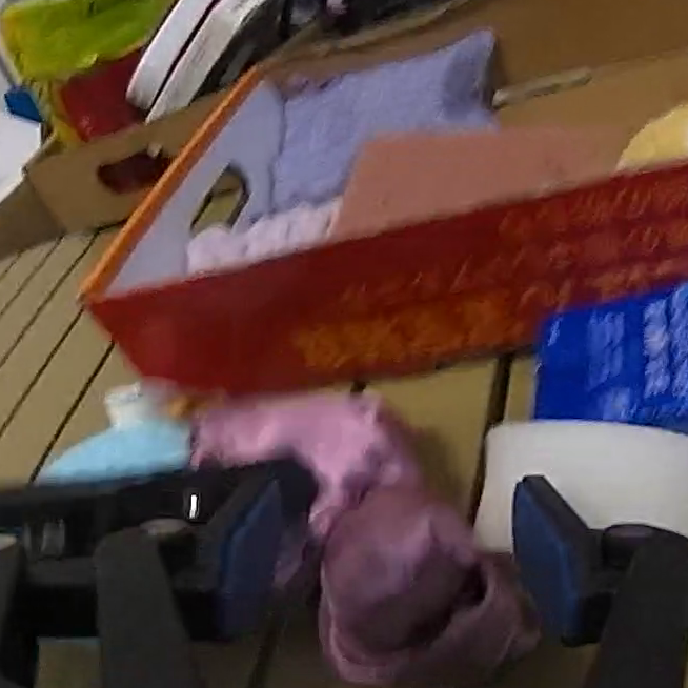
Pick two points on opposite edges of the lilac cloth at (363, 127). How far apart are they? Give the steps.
Actual size ≈ 12.9 cm
Endpoints: (276, 155), (484, 90)
Apparent size = √((484 − 276)² + (155 − 90)²) = 218 px
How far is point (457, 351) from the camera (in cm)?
28.0
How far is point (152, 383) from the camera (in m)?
0.310
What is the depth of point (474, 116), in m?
0.408
